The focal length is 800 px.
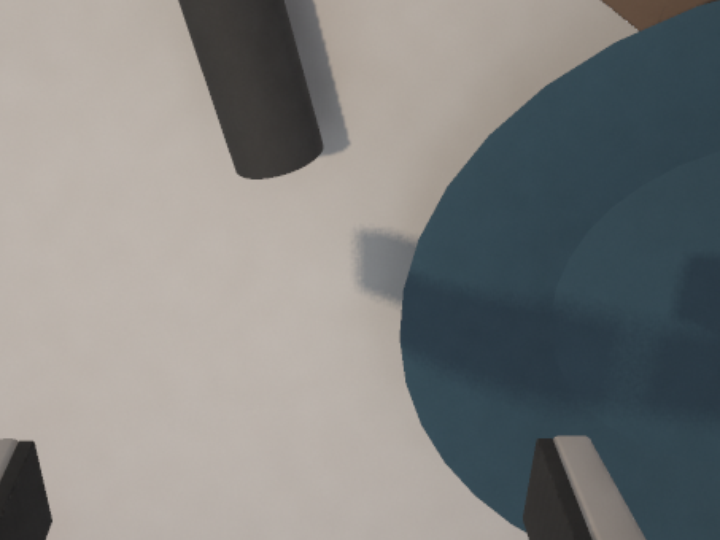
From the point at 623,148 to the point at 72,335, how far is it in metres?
0.163

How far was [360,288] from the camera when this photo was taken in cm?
21.2

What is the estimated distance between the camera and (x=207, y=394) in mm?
242

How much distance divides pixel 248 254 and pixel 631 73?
10.4 cm

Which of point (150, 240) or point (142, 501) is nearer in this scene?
point (150, 240)

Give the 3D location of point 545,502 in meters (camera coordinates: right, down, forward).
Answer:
(0.025, 0.031, 0.109)

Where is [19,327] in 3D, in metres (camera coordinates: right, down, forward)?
(-0.104, 0.018, 0.238)

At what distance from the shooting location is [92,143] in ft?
0.653

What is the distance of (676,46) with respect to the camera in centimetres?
15.2

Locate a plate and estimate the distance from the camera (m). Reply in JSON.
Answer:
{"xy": [639, 281], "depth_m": 0.195}

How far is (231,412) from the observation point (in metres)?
0.245

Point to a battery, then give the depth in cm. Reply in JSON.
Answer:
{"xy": [251, 73], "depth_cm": 16.1}

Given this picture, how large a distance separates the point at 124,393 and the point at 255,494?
56 millimetres

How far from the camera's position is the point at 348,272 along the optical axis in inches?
8.26

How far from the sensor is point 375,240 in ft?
0.667

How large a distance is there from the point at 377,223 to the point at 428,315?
0.087 feet

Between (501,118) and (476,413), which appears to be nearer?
(501,118)

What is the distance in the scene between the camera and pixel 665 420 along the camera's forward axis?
8.52 inches
